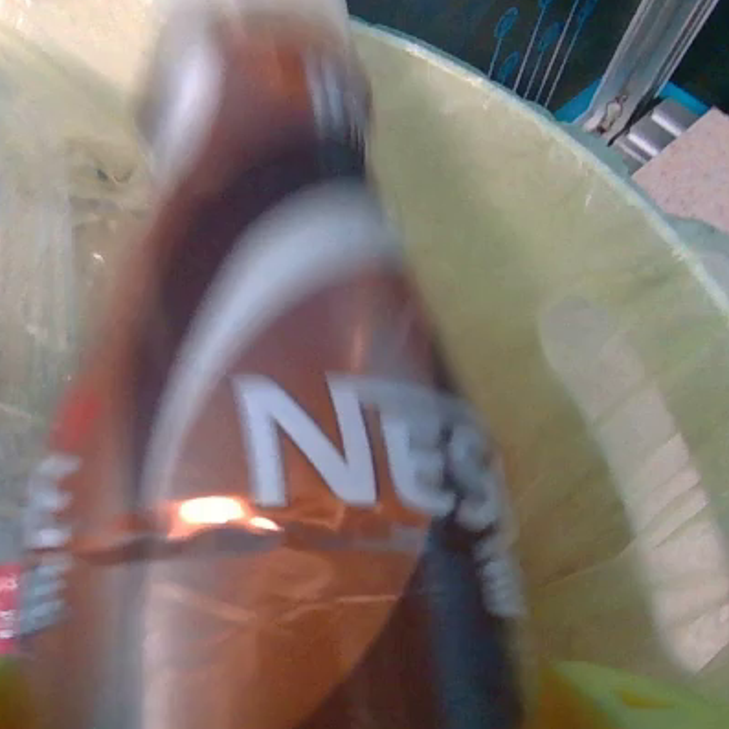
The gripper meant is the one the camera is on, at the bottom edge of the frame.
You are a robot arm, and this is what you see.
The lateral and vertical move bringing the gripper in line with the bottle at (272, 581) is 0.1 cm to the left and 2.4 cm up.
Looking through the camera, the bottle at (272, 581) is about 7.6 cm away.
